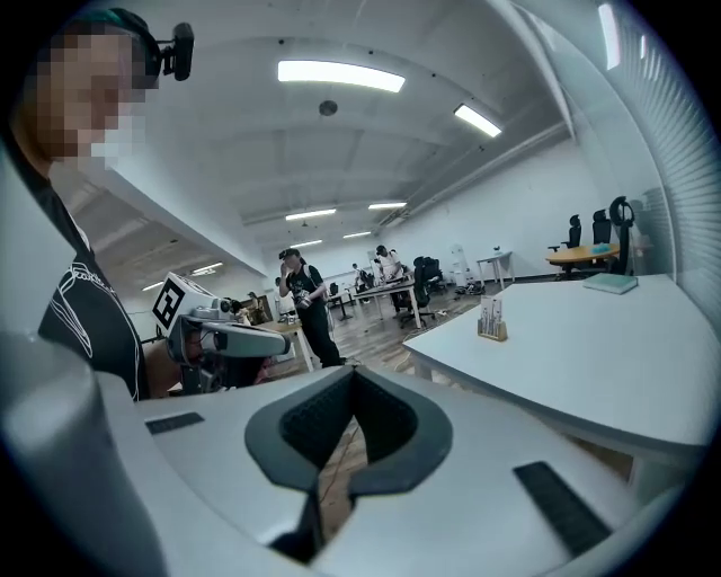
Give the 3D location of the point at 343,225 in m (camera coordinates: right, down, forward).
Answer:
(-0.651, -2.300, 6.408)

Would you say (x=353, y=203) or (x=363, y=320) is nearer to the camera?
(x=363, y=320)

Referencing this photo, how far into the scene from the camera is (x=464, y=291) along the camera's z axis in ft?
13.081

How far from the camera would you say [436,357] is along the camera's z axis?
1.714ft

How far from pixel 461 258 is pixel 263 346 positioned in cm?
563.4

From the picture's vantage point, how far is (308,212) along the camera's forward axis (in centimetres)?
397.4

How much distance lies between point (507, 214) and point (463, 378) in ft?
15.893

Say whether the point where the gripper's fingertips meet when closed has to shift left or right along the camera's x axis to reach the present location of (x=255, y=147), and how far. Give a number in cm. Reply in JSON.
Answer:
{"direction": "left", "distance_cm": 192.4}

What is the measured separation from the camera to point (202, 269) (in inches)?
190.82

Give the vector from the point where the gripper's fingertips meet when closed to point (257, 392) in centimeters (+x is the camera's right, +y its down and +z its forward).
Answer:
(-4.1, -0.3, -4.2)

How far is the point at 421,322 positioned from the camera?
300.3 centimetres

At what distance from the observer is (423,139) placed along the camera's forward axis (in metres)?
3.184

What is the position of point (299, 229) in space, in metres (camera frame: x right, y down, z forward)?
(-2.329, -2.140, 6.170)

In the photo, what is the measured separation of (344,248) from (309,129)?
4.193m

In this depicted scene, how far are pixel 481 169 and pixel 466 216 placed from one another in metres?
1.442

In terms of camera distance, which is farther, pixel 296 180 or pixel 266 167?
pixel 296 180

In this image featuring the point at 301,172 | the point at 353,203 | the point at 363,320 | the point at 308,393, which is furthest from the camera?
the point at 353,203

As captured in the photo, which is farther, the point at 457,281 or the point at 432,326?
the point at 457,281

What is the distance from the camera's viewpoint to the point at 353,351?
2760 millimetres

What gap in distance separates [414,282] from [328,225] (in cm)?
457.5

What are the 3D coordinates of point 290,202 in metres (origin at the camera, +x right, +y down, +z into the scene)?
(-2.039, -2.424, 4.504)

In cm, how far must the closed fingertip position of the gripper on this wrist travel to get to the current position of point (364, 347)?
285.1

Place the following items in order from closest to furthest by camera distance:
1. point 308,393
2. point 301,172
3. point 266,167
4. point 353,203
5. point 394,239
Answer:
1. point 308,393
2. point 266,167
3. point 301,172
4. point 353,203
5. point 394,239

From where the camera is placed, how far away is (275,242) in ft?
19.943

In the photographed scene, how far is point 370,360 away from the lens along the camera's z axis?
2.287 m

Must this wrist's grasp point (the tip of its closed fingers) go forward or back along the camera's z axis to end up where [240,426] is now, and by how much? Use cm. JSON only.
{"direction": "back", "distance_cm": 6.5}

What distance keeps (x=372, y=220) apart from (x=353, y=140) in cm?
368.5
